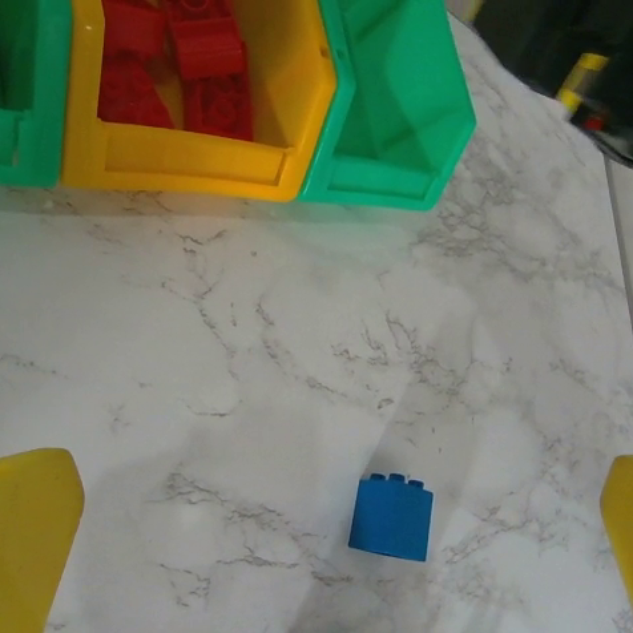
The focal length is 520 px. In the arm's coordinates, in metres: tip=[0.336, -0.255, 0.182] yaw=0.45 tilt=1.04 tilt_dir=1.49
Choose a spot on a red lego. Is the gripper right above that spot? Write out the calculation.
Red lego: pixel (202, 27)
Where the gripper would land: (81, 481)
Gap right in the image ≈ 0.010 m
Gap up in the image ≈ 0.213 m
Image right, in the arm's axes = (cos(yaw), sin(yaw)) = (cos(0.45), sin(0.45)) = (0.900, 0.435)
Image up, in the arm's axes = (-sin(yaw), cos(yaw)) = (-0.435, 0.900)
Move = gap right · image right + gap up · image up = 0.010 · (0.900, 0.435) + 0.213 · (-0.435, 0.900) = (-0.084, 0.196) m
Goal = tip + move = (0.336, -0.255) + (-0.084, 0.196) = (0.252, -0.059) m
Length of the move = √((-0.084)² + 0.196²) = 0.213 m
Lined up (within 0.02 m)? 0.213 ≥ 0.02, so no
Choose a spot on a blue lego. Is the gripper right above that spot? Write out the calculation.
Blue lego: pixel (392, 517)
Where the gripper would land: (81, 481)
Gap right in the image ≈ 0.154 m
Gap up in the image ≈ -0.017 m
Image right, in the arm's axes = (cos(yaw), sin(yaw)) = (cos(0.45), sin(0.45)) = (0.900, 0.435)
Image up, in the arm's axes = (-sin(yaw), cos(yaw)) = (-0.435, 0.900)
Move = gap right · image right + gap up · image up = 0.154 · (0.900, 0.435) + (-0.017) · (-0.435, 0.900) = (0.146, 0.052) m
Goal = tip + move = (0.336, -0.255) + (0.146, 0.052) = (0.482, -0.203) m
Length of the move = √(0.146² + 0.052²) = 0.155 m
Lined up (within 0.02 m)? 0.155 ≥ 0.02, so no
